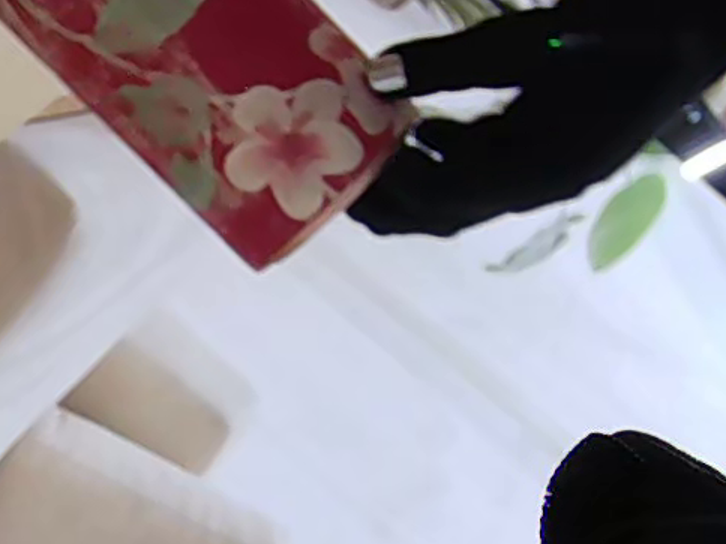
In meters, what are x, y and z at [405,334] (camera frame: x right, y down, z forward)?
(0.037, 0.062, 0.811)

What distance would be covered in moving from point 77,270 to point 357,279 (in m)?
0.288

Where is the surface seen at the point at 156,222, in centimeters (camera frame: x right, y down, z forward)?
(-18.2, -4.4, 71.3)

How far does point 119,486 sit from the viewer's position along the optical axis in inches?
22.31

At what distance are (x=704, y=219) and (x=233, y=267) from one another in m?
0.646

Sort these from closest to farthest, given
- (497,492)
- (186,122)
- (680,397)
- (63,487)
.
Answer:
(186,122), (63,487), (497,492), (680,397)

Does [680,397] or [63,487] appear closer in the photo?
[63,487]

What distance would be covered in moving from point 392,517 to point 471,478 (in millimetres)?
102

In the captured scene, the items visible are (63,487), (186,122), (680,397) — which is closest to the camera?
(186,122)

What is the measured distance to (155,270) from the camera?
2.255 feet

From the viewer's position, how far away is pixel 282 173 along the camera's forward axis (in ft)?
1.064

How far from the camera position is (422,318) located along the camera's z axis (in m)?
0.835

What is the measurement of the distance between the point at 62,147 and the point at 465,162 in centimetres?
45.5

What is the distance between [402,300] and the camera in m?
0.836

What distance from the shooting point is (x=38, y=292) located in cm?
60.3

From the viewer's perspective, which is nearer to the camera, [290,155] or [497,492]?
[290,155]

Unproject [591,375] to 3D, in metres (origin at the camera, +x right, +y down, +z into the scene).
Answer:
(0.236, 0.113, 0.927)

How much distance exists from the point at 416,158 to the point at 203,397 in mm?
346

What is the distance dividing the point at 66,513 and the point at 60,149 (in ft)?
1.060

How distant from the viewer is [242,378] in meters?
0.678

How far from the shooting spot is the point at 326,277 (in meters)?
0.797

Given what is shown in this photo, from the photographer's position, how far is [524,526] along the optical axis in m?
0.751

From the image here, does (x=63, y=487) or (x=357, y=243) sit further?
(x=357, y=243)
